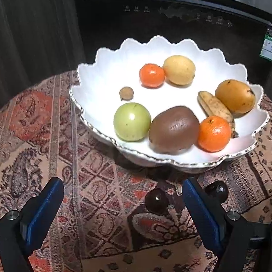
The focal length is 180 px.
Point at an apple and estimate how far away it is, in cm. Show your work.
Position in the image: (131, 122)
Edge pixels: (132, 102), (132, 141)
Span in pixels = 141 − 102 = 39 px
True span ≈ 4.9 cm
Distance from the camera = focal length × true span ÷ span in pixels = 180 × 4.9 ÷ 39 = 22.6 cm
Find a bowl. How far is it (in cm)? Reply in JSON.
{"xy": [95, 86], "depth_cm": 27.6}
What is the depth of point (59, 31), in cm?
49.7
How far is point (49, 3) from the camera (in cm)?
40.3
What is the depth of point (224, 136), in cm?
19.5
